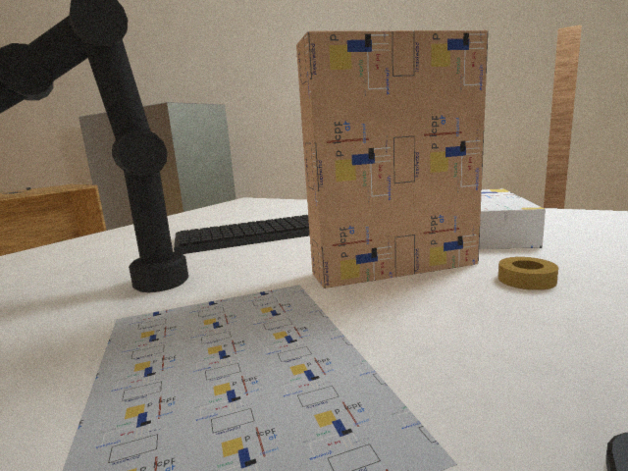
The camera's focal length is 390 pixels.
Measured point to point, the keyboard located at (x=240, y=234) and the box located at (x=392, y=150) are 13.8 inches apart.
The distance between the lens and pixel (x=169, y=331) is 15.2 inches.
Pixel (x=575, y=261) lies at a distance from pixel (x=596, y=229) of about 7.7 inches.
